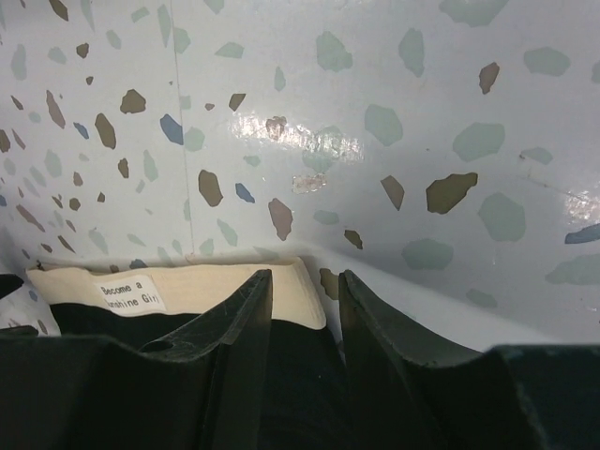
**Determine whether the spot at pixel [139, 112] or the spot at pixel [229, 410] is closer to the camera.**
The spot at pixel [229, 410].

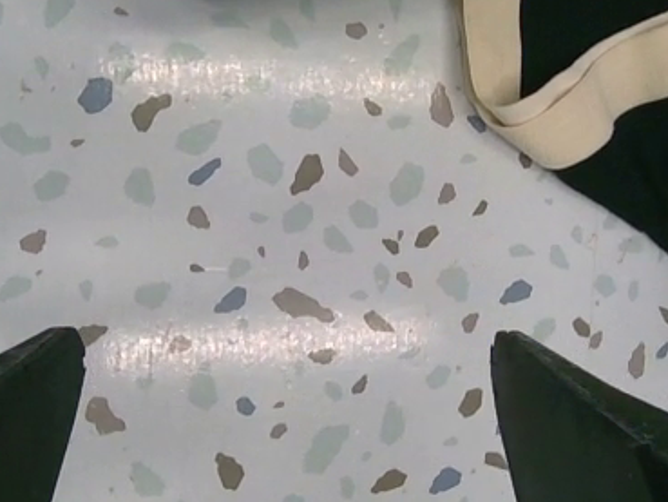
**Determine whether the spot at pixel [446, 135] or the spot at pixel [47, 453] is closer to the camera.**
The spot at pixel [47, 453].

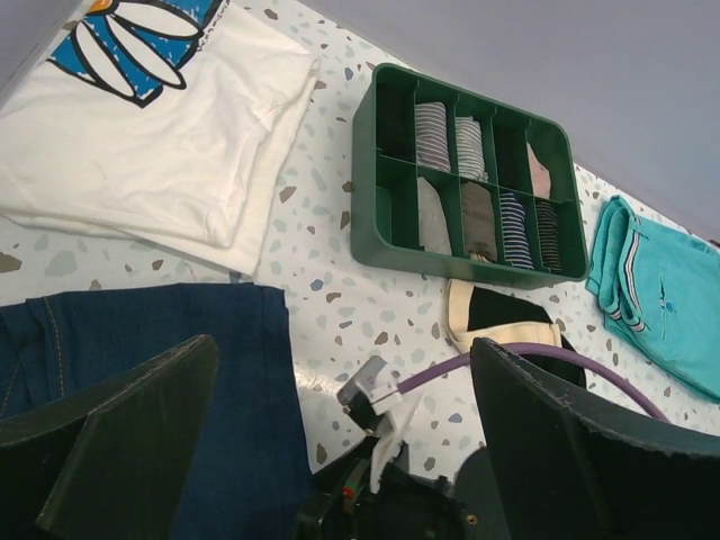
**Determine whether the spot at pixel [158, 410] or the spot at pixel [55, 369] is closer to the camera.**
The spot at pixel [158, 410].

